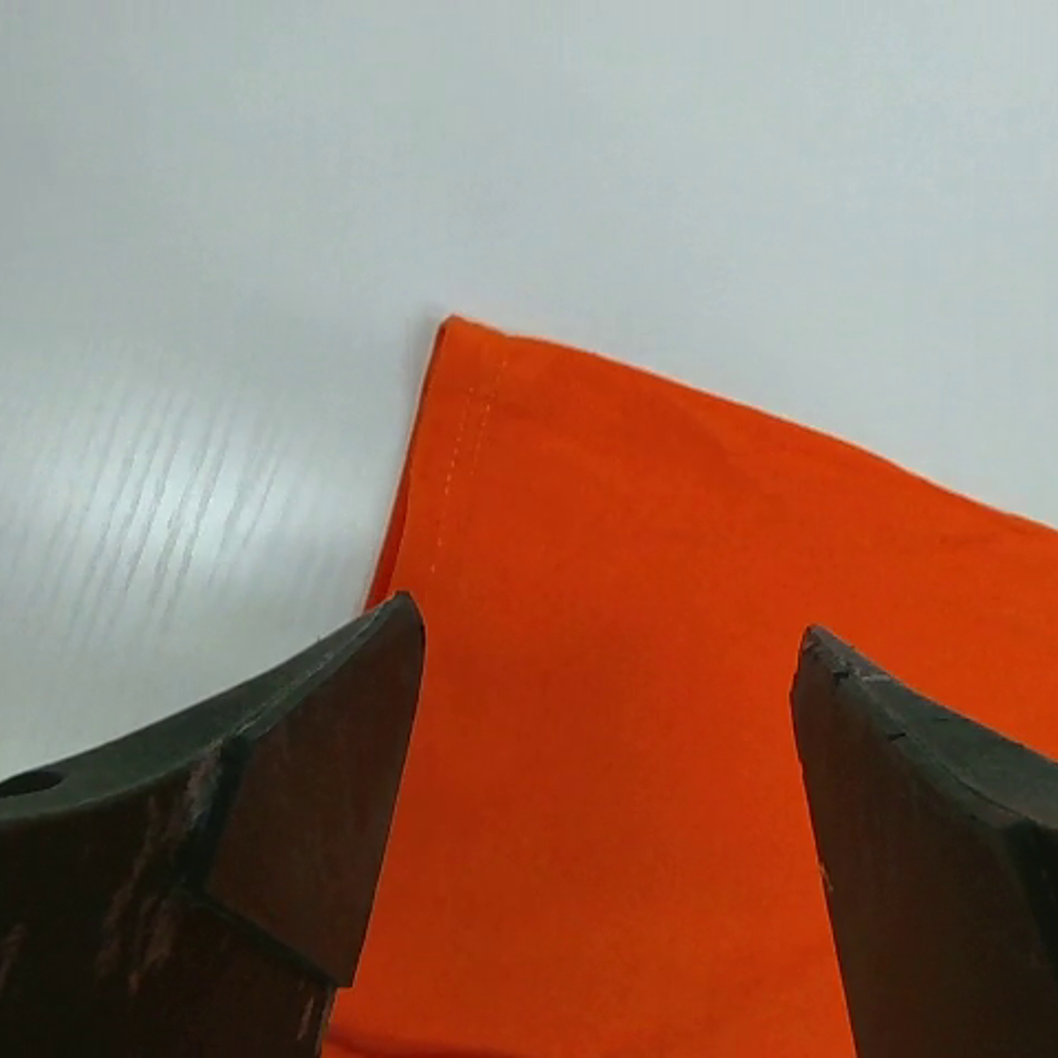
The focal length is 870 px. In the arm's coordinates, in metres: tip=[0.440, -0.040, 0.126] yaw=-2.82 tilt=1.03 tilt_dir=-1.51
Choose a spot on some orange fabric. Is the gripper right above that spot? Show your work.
Orange fabric: pixel (618, 545)
Going straight down, the gripper lands at: (466, 640)
Error right in the picture ≈ 0.046 m
Error up in the picture ≈ 0.028 m
Picture right, in the arm's axes = (cos(yaw), sin(yaw)) = (cos(-2.82), sin(-2.82)) = (-0.949, -0.316)
Picture up, in the arm's axes = (-sin(yaw), cos(yaw)) = (0.316, -0.949)
Move = error right × picture right + error up × picture up = 0.046 × (-0.949, -0.316) + 0.028 × (0.316, -0.949) = (-0.035, -0.041) m
New position = tip + move = (0.440, -0.040) + (-0.035, -0.041) = (0.405, -0.081) m
Distance to move = √((-0.035)² + (-0.041)²) = 0.054 m
Lined up (within 0.02 m)? 0.054 ≥ 0.02, so no
